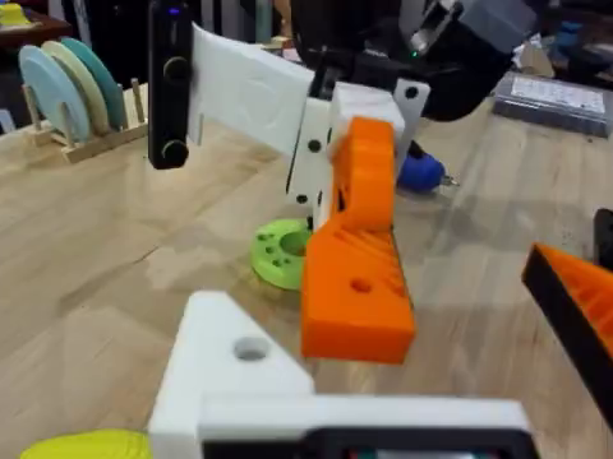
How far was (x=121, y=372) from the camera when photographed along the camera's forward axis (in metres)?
0.328

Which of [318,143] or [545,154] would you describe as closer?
[318,143]

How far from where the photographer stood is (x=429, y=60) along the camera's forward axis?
345 mm

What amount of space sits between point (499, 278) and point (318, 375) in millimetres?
215

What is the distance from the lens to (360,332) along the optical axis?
16.0 cm

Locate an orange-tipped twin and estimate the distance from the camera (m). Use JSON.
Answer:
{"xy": [604, 318], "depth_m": 0.135}

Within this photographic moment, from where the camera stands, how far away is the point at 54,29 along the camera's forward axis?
140.3cm

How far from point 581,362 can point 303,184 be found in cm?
19.4

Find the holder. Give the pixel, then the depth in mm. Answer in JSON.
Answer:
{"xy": [105, 142], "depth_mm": 583}

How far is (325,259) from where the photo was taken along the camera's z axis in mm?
185

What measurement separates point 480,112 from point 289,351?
62.1 centimetres

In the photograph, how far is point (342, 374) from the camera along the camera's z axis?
34.1cm

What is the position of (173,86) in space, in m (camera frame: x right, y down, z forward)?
(-0.094, -0.101, 0.329)

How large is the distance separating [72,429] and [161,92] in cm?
22.9

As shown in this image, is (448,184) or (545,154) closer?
(448,184)

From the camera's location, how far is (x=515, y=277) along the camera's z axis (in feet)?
1.468

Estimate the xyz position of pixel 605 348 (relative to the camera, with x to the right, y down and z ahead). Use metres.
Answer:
(0.083, 0.033, 0.127)

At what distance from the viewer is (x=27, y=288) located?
38.7 centimetres

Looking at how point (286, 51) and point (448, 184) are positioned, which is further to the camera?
point (286, 51)
